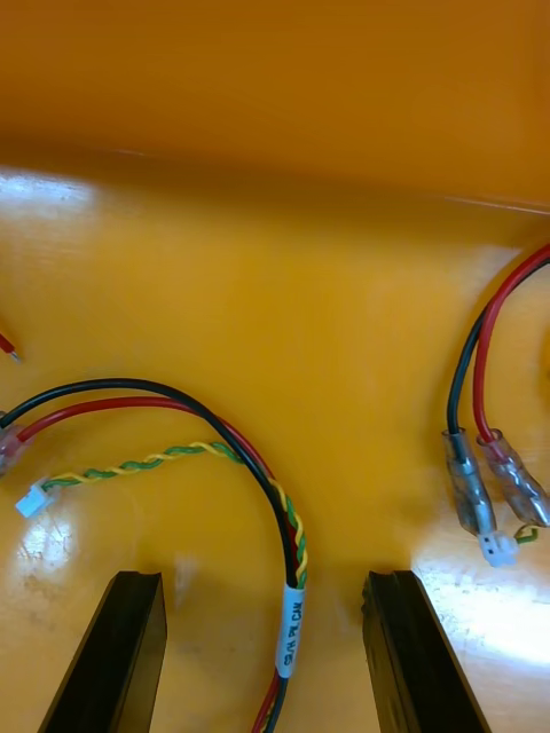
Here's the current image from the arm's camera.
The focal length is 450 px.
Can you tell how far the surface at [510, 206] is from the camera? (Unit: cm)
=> roughly 8.2cm
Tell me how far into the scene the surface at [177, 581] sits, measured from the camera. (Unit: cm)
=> roughly 10.4cm
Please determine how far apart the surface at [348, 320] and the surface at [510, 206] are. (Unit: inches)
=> roughly 1.4in
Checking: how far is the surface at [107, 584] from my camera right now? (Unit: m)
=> roughly 0.105m
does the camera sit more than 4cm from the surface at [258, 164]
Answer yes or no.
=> yes
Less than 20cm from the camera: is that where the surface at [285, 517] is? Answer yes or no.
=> yes
